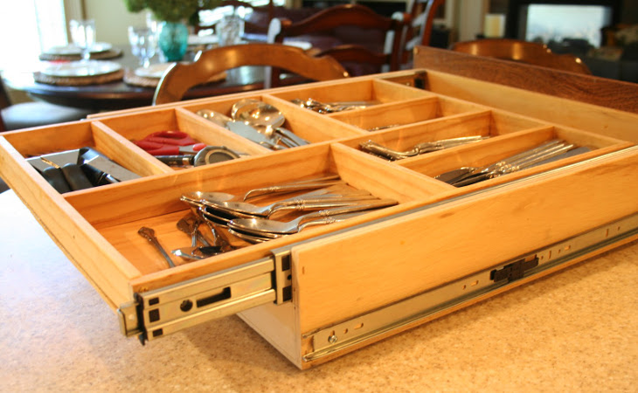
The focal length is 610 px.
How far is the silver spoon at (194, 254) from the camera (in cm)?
68.0
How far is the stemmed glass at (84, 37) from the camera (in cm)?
255.1
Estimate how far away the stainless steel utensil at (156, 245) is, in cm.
74.0
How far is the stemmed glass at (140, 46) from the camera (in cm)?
236.9
